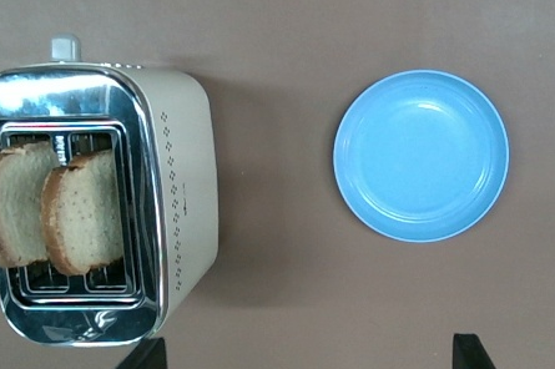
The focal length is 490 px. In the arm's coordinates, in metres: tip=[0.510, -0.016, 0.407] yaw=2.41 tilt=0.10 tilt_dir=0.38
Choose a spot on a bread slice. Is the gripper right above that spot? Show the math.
Bread slice: at (82, 232)
Where the gripper would land: (350, 153)
Offset right in the image: about -0.215 m
Offset up in the image: about -0.033 m
Image right, in the arm's axes = (cos(yaw), sin(yaw)) = (cos(2.41), sin(2.41)) = (-0.744, 0.668)
Image up, in the arm's axes = (-sin(yaw), cos(yaw)) = (-0.668, -0.744)
Move = offset right * image right + offset up * image up = -0.215 * (-0.744, 0.668) + (-0.033) * (-0.668, -0.744) = (0.182, -0.119) m
New position = tip + move = (0.510, -0.016) + (0.182, -0.119) = (0.692, -0.135) m
Distance to move = sqrt(0.182^2 + (-0.119)^2) = 0.217 m
Lined up (within 0.02 m)? 0.217 >= 0.02, so no
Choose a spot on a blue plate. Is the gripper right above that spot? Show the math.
Blue plate: at (420, 147)
Where the gripper would land: (350, 153)
Offset right in the image: about 0.082 m
Offset up in the image: about 0.004 m
Image right, in the arm's axes = (cos(yaw), sin(yaw)) = (cos(2.41), sin(2.41)) = (-0.744, 0.668)
Image up, in the arm's axes = (-sin(yaw), cos(yaw)) = (-0.668, -0.744)
Move = offset right * image right + offset up * image up = 0.082 * (-0.744, 0.668) + 0.004 * (-0.668, -0.744) = (-0.064, 0.052) m
New position = tip + move = (0.510, -0.016) + (-0.064, 0.052) = (0.446, 0.036) m
Distance to move = sqrt((-0.064)^2 + 0.052^2) = 0.082 m
Lined up (within 0.02 m)? 0.082 >= 0.02, so no
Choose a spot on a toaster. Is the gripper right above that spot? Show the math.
Toaster: at (149, 114)
Where the gripper would land: (350, 153)
Offset right in the image: about -0.161 m
Offset up in the image: about 0.061 m
Image right, in the arm's axes = (cos(yaw), sin(yaw)) = (cos(2.41), sin(2.41)) = (-0.744, 0.668)
Image up, in the arm's axes = (-sin(yaw), cos(yaw)) = (-0.668, -0.744)
Move = offset right * image right + offset up * image up = -0.161 * (-0.744, 0.668) + 0.061 * (-0.668, -0.744) = (0.079, -0.153) m
New position = tip + move = (0.510, -0.016) + (0.079, -0.153) = (0.589, -0.169) m
Distance to move = sqrt(0.079^2 + (-0.153)^2) = 0.172 m
Lined up (within 0.02 m)? 0.172 >= 0.02, so no
